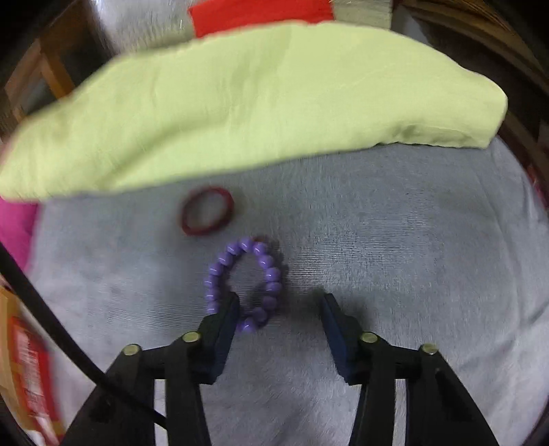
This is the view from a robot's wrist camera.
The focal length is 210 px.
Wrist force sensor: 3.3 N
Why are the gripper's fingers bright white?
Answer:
They aren't white; the gripper's fingers are black.
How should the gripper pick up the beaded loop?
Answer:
Lower the fingertips around one side of the loop, close them gently on a few beads, and lift slowly so it doesn't get pulled hard.
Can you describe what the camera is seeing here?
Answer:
The black fingers of a gripper reach in from the bottom over a grey fabric surface. A ring of purple beads and a smaller dark red loop lie on the fabric, and a soft yellow-green item stretches across the back. Some red and pink things are partly visible around the edges.
How far into the scene is the spot at [234, 310], counting from the camera (centimeters)? Reply in plain English.
Answer:
In camera coordinates, the spot at [234, 310] has a depth of 11.2 cm.
How much farther off is the green cushion at [240, 109] than the spot at [257, 303] (centimeters)? Reply in plain English.
Answer:
The range offset of the green cushion at [240, 109] beyond the spot at [257, 303] is 3.4 cm.
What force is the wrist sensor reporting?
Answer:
3.3 N
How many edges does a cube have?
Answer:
A cube has twelve edges.
